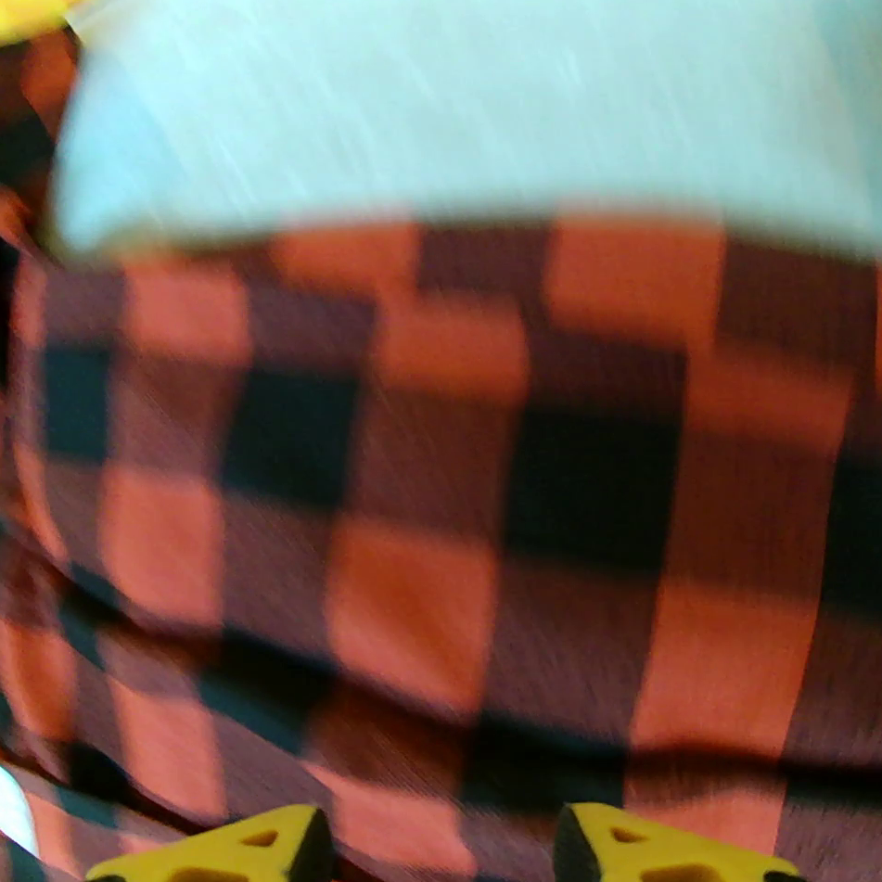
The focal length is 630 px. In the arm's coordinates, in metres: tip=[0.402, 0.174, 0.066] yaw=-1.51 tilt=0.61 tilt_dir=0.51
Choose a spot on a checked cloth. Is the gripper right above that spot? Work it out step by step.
Checked cloth: at (431, 478)
Where the gripper would land: (491, 722)
Gap right in the picture ≈ -0.013 m
Gap up in the picture ≈ 0.057 m
Picture right, in the arm's axes = (cos(yaw), sin(yaw)) = (cos(-1.51), sin(-1.51)) = (0.061, -0.998)
Picture up, in the arm's axes = (-sin(yaw), cos(yaw)) = (0.998, 0.061)
Move = gap right * picture right + gap up * picture up = -0.013 * (0.061, -0.998) + 0.057 * (0.998, 0.061) = (0.056, 0.016) m
Target = tip + move = (0.402, 0.174) + (0.056, 0.016) = (0.458, 0.190) m
Length of the move = sqrt(0.056^2 + 0.016^2) = 0.058 m
Lined up (within 0.02 m)? 0.058 >= 0.02, so no
